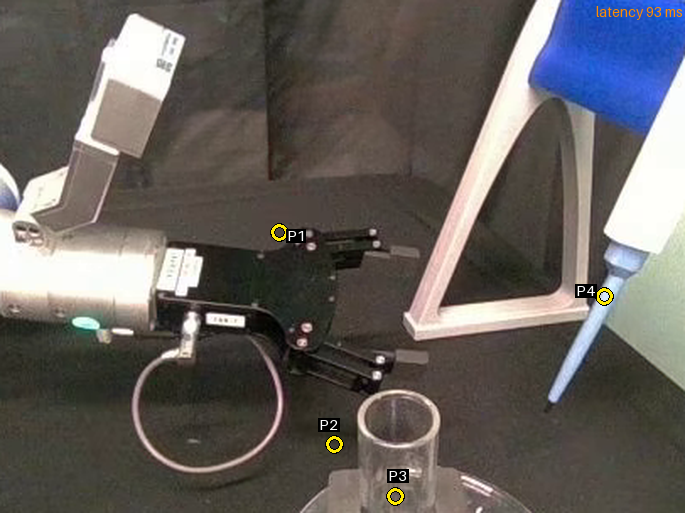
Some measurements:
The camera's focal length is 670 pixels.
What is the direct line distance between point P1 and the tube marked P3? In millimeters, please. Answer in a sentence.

I'd say 573 mm.

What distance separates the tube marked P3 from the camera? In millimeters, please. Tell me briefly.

136 mm or so.

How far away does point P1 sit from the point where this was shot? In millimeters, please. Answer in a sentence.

The camera is 698 mm from point P1.

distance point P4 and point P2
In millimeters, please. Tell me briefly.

Straight line: 187 mm.

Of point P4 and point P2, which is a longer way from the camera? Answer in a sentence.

Point P2 is further.

